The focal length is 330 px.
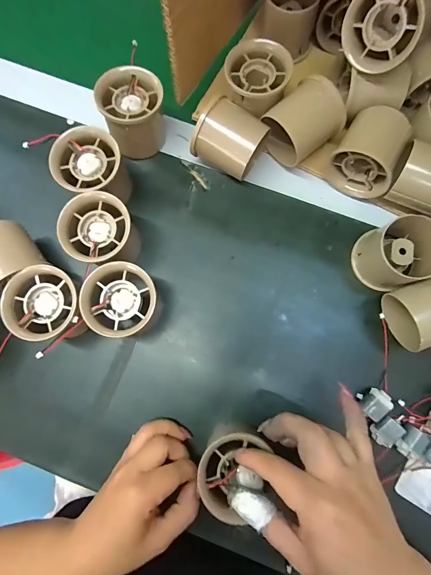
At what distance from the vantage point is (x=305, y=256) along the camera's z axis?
0.30 meters

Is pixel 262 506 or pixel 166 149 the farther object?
pixel 166 149

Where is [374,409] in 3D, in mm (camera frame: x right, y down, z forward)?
(125, 96, 262)

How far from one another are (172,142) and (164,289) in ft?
0.48

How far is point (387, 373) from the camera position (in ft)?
0.93

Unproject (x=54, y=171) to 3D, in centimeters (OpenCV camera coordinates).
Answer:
(-12.8, -9.2, 26.5)

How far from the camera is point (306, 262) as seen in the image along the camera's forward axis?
0.990 ft

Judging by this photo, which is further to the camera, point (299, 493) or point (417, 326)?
point (417, 326)

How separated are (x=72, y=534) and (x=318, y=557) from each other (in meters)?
0.16

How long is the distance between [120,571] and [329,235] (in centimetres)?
29.8

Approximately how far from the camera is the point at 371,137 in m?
0.27

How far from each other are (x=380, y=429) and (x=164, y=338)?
0.19 m

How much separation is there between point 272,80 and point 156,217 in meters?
0.15

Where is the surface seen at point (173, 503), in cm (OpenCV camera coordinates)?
(-3.1, 15.8, 24.3)

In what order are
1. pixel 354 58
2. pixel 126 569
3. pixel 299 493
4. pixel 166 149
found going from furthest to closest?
pixel 166 149 > pixel 354 58 > pixel 126 569 > pixel 299 493

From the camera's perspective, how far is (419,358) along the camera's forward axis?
28.3cm

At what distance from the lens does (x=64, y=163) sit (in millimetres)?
274

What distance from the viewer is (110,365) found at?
0.947 ft

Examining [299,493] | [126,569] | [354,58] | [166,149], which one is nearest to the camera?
[299,493]

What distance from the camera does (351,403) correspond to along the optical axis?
222mm

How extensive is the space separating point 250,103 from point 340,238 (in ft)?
0.46

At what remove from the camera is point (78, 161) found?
271 millimetres
